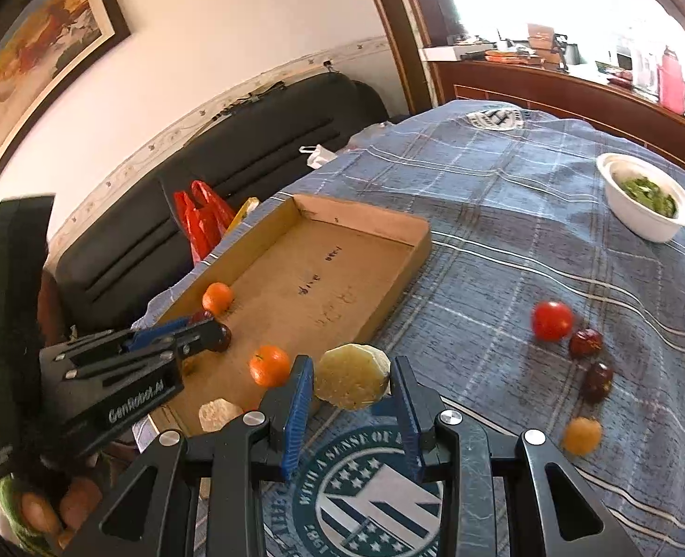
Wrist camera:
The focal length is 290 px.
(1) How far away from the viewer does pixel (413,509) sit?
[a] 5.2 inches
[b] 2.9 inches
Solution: a
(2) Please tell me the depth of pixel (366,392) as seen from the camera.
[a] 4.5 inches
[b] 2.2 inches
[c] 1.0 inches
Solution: a
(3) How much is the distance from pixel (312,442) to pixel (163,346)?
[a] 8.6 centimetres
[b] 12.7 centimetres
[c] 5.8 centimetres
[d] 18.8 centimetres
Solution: b
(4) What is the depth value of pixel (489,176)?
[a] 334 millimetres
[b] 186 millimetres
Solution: a
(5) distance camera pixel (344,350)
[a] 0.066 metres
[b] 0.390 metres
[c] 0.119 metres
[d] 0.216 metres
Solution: c
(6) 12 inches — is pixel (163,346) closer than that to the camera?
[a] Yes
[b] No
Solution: a
